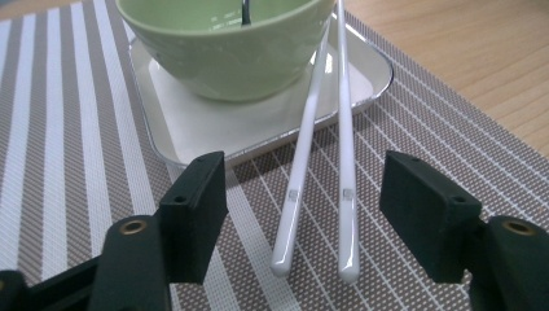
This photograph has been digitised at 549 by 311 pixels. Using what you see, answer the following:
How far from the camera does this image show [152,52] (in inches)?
5.74

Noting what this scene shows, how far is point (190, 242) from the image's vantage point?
0.226 ft

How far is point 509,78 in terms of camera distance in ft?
0.620

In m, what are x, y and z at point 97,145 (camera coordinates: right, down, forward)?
(-0.113, -0.006, 0.178)

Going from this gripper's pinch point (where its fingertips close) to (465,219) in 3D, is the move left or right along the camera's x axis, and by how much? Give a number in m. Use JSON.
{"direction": "right", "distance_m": 0.036}

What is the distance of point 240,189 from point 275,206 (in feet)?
0.071

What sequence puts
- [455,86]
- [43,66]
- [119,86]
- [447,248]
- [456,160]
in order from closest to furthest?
[447,248], [456,160], [455,86], [119,86], [43,66]

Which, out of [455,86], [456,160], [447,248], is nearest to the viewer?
[447,248]

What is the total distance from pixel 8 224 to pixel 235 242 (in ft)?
0.408

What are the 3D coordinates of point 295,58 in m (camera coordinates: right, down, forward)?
(0.011, -0.051, 0.149)

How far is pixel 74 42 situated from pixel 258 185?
23.4 cm

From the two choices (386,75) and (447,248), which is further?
(386,75)

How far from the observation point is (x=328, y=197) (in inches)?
5.75

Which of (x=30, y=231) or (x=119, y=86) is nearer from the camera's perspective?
(x=30, y=231)

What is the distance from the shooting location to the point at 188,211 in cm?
6.7

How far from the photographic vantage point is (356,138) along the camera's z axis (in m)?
0.167

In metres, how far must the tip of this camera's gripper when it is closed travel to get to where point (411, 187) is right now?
0.044

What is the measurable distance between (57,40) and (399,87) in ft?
0.979

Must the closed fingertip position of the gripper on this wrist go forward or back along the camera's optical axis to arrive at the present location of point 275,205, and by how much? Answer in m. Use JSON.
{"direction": "forward", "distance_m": 0.032}

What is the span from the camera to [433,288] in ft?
0.388

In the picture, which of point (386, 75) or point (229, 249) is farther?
point (386, 75)

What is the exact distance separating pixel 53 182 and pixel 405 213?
0.187 m

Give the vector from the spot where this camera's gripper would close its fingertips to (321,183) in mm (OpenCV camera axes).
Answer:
(15, 7, 37)

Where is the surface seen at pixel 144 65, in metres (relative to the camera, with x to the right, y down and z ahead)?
(-0.101, -0.069, 0.215)

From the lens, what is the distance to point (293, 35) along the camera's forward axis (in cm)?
13.2

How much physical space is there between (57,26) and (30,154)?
168mm

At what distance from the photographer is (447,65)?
201mm
